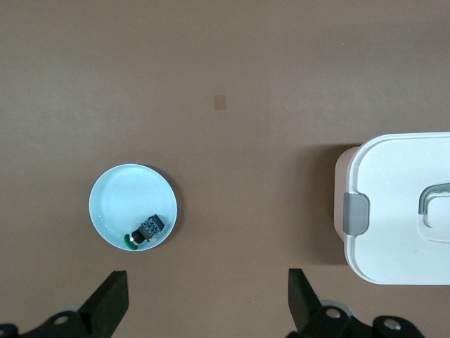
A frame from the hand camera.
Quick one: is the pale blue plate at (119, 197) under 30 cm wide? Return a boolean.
true
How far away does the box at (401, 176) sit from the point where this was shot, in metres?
Roughly 0.403 m from the viewpoint.
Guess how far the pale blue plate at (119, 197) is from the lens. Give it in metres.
0.578 m.
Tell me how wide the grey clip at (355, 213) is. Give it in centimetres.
Something like 3.7 cm.
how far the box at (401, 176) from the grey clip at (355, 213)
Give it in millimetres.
I get 86 mm.
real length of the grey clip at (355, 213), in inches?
Roughly 2.6 in.
